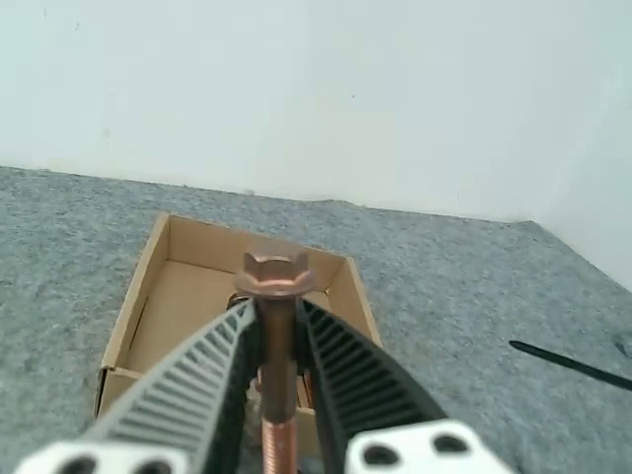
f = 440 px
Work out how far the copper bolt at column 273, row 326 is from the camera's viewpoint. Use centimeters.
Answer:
11.4 cm
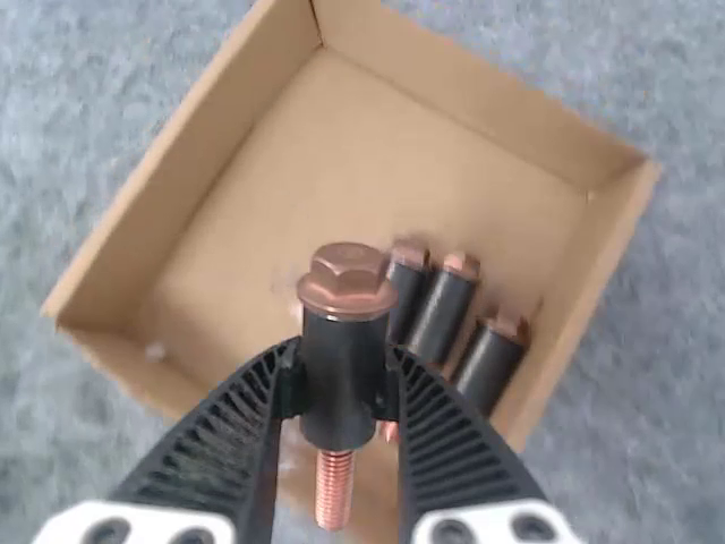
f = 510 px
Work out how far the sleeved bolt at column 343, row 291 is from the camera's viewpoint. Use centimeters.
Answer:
10.6 cm
